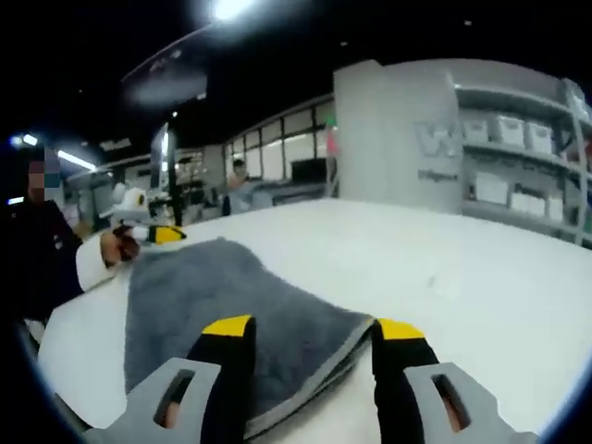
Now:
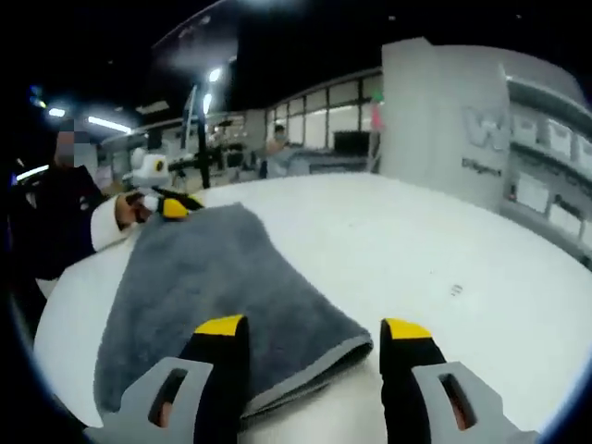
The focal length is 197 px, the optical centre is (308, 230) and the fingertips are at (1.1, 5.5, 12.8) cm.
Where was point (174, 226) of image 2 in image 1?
[166, 260]
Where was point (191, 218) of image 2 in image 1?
[182, 254]
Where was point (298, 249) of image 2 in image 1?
[289, 272]
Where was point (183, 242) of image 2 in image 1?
[182, 272]
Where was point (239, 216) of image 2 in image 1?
[229, 249]
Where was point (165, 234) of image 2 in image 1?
[160, 267]
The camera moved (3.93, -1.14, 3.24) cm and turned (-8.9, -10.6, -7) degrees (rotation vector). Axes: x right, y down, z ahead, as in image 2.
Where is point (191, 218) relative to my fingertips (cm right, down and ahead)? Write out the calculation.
Same point in image 1: (182, 254)
Lens distortion: significant, but it mostly cancels in the depth
Without the rotation = (182, 254) rotated by (8.9, 10.6, 7) degrees = (228, 210)
Disparity in x = 228 - 191 = 37 px
Pixels from centre = 228 - 308 = -80 px
Depth = (focal length * move right - pixels from centre * move ahead) / disparity = (197 * 3.93 - (-80) * 3.24) / 37 = (774.21 - (-259.2)) / 37 = 1033.41 / 37 = 27.9 cm
Right of the camera: about -19.1 cm
Down from the camera: about -2.0 cm
From the fingertips = (right, down, depth) - fingertips = (-19.1, -2.0, 27.9) - (1.1, 5.5, 12.8) = (-20.2, -7.5, 15.1) cm
Would the fingertips close on that exact spot? no
